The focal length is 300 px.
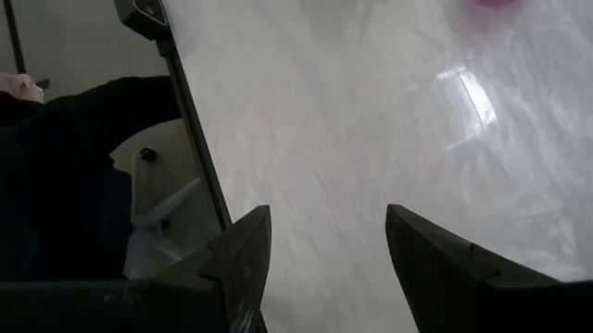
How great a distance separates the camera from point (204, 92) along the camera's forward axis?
0.340m

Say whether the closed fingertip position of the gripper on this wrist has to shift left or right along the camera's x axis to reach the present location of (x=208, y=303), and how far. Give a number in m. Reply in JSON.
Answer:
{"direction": "left", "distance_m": 0.027}

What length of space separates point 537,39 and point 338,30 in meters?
0.163

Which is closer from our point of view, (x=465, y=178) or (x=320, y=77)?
(x=465, y=178)

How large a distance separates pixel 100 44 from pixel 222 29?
1.630m

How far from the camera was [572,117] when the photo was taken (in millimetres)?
219

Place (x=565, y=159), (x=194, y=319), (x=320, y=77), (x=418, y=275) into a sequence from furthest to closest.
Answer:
(x=320, y=77)
(x=565, y=159)
(x=418, y=275)
(x=194, y=319)

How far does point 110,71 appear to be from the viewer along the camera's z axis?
59.59 inches

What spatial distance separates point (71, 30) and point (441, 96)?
2.085m

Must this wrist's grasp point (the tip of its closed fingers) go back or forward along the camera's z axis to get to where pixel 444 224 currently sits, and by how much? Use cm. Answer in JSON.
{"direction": "forward", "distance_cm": 13.5}

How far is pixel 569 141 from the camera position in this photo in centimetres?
21.9

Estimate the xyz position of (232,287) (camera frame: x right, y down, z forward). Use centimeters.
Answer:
(-1.5, 2.6, 6.5)

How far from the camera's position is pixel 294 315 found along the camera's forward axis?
28.2 cm

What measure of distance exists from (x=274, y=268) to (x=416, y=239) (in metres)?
0.234

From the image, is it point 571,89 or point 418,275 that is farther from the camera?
point 571,89

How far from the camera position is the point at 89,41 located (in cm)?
158.5

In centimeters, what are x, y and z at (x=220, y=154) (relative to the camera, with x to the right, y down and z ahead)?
(-8.9, -1.5, 32.6)

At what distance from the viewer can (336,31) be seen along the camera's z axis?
28.9cm

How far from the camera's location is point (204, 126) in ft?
1.102

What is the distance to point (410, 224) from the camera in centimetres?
8.6

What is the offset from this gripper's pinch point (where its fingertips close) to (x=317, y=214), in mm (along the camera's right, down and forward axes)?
(4, 25, 173)

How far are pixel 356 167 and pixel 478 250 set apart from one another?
0.203 metres

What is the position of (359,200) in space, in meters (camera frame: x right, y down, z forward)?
(0.053, 0.029, 0.269)

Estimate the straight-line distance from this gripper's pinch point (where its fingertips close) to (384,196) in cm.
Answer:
16.5

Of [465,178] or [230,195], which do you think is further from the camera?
[230,195]

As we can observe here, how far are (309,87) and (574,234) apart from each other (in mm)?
242

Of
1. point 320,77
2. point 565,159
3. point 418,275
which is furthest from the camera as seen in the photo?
point 320,77
